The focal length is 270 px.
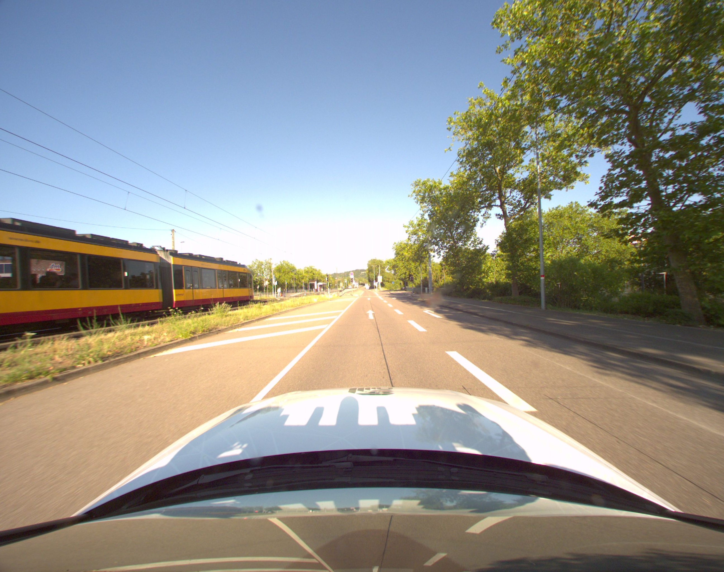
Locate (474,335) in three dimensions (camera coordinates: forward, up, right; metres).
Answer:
(8.21, -1.51, 3.25)

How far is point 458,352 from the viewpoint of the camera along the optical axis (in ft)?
20.1

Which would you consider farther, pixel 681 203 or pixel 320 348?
pixel 681 203

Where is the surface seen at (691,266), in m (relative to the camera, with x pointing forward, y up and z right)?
(8.10, 0.53, 9.69)

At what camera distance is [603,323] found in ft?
28.5

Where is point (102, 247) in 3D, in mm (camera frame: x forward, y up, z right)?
(11228, 1492, -10965)

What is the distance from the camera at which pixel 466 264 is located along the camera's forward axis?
87.2 ft

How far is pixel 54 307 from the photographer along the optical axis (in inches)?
370

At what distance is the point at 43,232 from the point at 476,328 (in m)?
15.3

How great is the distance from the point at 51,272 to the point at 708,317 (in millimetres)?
22585

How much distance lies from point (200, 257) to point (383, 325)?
49.4 ft

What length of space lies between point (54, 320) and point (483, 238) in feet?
98.5

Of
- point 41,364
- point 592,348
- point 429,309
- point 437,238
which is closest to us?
point 41,364

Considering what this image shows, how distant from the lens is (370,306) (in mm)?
20162

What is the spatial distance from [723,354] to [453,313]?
998cm

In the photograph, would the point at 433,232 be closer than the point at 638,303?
No

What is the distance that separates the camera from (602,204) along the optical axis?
405 inches

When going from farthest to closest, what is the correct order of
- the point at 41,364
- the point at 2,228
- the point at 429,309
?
the point at 429,309 > the point at 2,228 > the point at 41,364

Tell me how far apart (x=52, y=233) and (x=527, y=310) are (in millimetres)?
19576

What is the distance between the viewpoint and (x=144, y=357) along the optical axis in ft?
19.8

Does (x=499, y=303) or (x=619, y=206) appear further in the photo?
(x=499, y=303)

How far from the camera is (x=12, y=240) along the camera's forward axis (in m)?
8.39

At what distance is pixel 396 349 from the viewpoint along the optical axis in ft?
21.4
